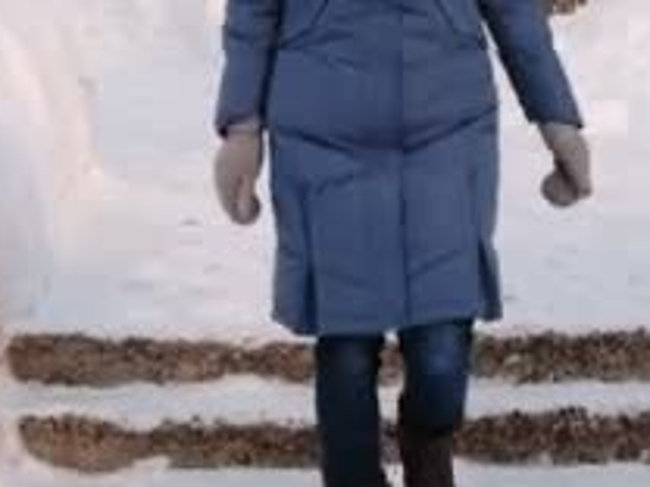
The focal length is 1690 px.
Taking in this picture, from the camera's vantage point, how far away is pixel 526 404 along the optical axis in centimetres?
408

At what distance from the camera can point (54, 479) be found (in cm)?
396

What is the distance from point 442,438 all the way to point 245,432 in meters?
0.72

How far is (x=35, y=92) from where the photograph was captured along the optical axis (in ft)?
17.6

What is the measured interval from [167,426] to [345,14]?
128cm

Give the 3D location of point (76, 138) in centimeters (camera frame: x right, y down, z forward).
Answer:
(-85, -36, 577)

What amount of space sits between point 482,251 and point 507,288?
155 cm

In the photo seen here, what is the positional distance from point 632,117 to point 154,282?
3.90 m

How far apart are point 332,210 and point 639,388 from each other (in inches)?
54.0

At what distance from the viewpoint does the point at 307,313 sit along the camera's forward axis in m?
3.22

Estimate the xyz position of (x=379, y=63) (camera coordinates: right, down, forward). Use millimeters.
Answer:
(102, -336, 3142)

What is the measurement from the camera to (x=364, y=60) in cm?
314

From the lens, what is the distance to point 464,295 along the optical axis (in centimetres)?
322

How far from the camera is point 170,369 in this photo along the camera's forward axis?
4287 mm

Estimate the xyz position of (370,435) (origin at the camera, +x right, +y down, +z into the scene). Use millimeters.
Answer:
(89, 374, 3319)

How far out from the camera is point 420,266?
10.5ft

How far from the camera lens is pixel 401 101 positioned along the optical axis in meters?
3.15

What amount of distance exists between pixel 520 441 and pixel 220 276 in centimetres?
121
